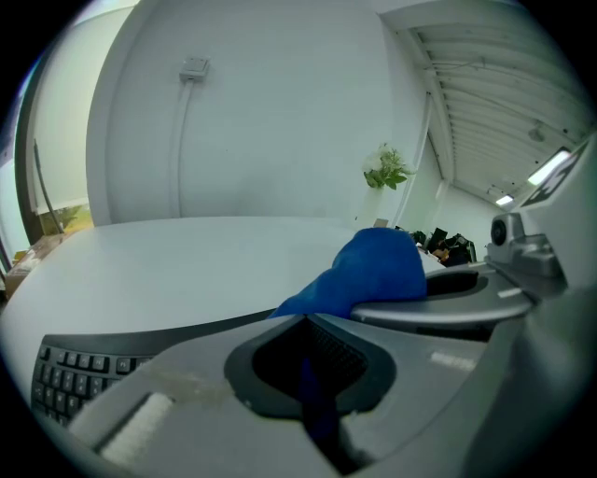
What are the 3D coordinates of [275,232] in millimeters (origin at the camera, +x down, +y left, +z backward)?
(-23, 69, -358)

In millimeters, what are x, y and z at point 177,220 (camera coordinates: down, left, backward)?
(-56, 334, -302)

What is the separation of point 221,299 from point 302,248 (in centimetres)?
19.4

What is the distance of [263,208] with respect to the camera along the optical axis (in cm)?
58.6

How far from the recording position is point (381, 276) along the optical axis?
0.287ft

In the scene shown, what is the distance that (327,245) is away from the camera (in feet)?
1.16

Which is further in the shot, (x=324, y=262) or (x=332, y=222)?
(x=332, y=222)

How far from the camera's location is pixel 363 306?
86 mm

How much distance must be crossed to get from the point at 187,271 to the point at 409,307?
0.846 feet

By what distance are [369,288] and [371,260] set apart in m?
0.03

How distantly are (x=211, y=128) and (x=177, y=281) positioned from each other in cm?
49.4

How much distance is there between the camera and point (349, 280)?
10.9 centimetres

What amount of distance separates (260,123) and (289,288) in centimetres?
56.9

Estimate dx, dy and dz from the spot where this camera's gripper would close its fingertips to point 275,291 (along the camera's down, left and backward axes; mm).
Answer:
(15, 45, -75)

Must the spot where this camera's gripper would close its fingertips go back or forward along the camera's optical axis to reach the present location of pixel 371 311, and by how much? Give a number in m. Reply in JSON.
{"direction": "back", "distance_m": 0.032}

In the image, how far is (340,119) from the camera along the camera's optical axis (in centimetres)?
55.5

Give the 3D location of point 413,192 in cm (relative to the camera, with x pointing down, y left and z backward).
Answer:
(-77.2, -174.7, -180.2)

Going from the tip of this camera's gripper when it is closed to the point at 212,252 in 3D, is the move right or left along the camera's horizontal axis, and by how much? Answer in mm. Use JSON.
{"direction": "left", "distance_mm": 172}

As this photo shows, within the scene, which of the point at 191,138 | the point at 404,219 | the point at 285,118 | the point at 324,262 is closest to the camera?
the point at 324,262

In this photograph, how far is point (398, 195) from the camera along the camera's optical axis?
4.040 ft

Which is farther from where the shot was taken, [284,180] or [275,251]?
[284,180]

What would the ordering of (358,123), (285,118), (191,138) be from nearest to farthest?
1. (191,138)
2. (285,118)
3. (358,123)

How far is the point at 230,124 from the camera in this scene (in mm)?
372

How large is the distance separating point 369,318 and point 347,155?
2.703ft

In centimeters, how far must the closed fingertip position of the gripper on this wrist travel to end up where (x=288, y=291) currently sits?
8.6

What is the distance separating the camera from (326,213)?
78.7 cm

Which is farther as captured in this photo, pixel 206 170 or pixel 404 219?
pixel 404 219
